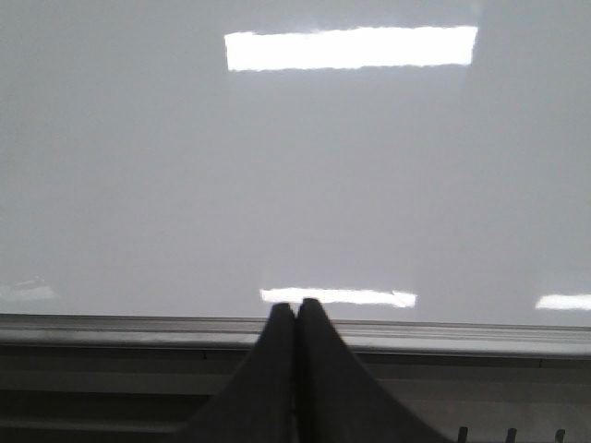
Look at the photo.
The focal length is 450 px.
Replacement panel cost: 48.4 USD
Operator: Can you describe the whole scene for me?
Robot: A large, plain whitish-grey panel fills most of the view, with bright patches of light reflected on its surface. A metallic strip runs along its lower edge, with a darker area beneath it. A dark, pointed shape, probably part of the gripper, rises from the bottom of the view.
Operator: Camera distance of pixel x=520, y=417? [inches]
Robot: approx. 14.9 inches
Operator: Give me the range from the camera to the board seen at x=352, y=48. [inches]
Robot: approx. 13.5 inches
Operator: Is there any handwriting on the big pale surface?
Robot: No, it looks blank.
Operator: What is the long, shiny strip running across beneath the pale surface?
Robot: It looks like a metallic frame edge or ledge along the bottom of the pale panel.
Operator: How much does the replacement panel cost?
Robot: 48.4 USD
